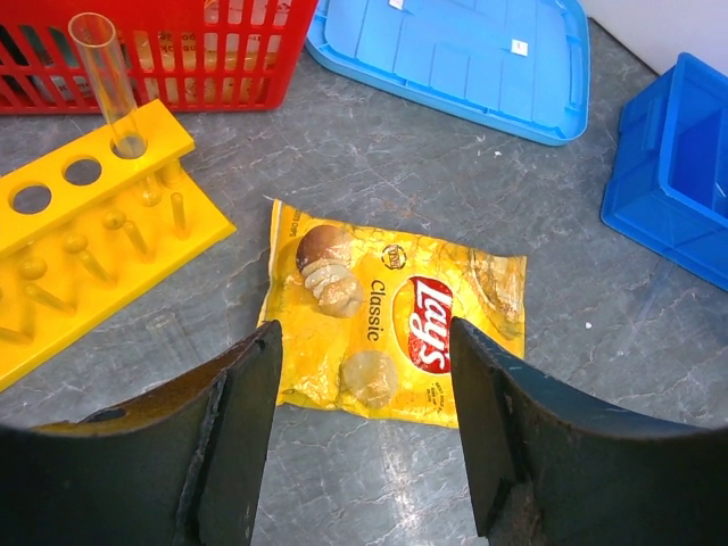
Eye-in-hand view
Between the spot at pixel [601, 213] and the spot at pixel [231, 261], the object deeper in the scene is the spot at pixel [601, 213].
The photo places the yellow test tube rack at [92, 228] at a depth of 336 mm.
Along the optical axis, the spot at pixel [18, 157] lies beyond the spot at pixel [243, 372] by 244 mm.
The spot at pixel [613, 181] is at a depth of 502 mm.
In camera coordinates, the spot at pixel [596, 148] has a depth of 527 mm.
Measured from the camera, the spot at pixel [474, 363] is 115 mm away.
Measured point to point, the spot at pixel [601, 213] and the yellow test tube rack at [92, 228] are 498 mm apart.
